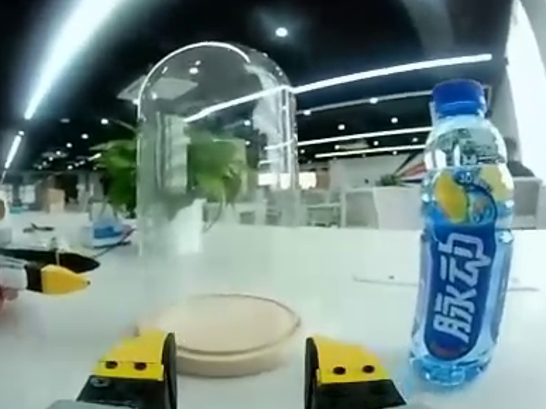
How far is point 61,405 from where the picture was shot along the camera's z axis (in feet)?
0.160

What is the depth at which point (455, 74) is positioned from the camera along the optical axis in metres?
3.363

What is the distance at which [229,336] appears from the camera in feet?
0.766

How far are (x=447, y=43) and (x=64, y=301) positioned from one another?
3.950m

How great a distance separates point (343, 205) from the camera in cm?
220.4

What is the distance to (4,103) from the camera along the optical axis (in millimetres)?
2950

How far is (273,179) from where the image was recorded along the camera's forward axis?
0.250 metres

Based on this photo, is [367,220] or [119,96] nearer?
[367,220]

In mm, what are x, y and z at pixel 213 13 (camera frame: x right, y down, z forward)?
(-538, -1870, 2443)

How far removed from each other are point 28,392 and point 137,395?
16.6 centimetres

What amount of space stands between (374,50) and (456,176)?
3.605m

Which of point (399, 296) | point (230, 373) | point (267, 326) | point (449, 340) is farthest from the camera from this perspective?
point (399, 296)

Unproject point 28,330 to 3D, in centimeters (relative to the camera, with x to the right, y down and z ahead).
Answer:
(-24.9, 13.7, 21.2)

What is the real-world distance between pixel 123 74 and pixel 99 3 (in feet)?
4.232

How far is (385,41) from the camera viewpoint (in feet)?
9.465

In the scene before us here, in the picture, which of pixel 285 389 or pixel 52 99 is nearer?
pixel 285 389

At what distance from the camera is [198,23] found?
256.7 centimetres

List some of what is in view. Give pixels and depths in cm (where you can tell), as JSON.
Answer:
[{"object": "blue drink bottle", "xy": [462, 258], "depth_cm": 15.3}, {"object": "clear glass cover", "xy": [212, 185]}]
